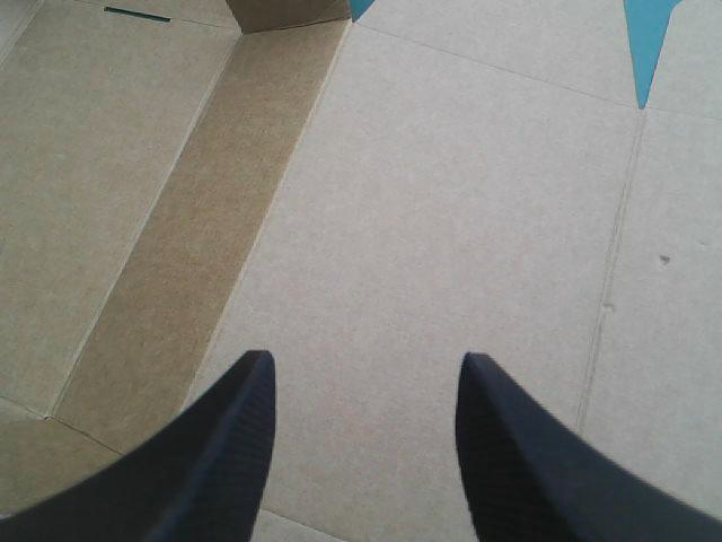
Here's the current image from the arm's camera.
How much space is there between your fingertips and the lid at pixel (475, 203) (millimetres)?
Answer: 217
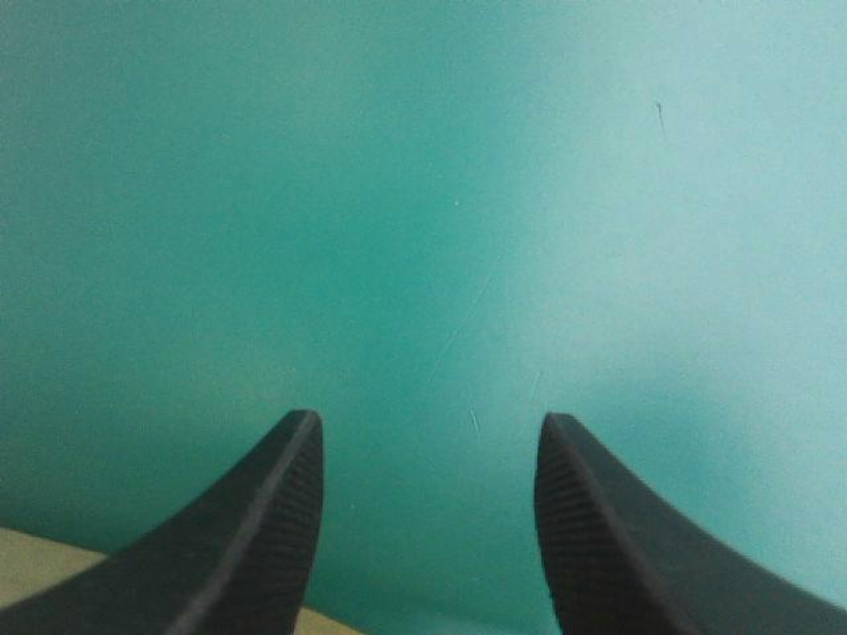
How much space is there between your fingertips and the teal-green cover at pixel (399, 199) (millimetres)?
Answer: 209
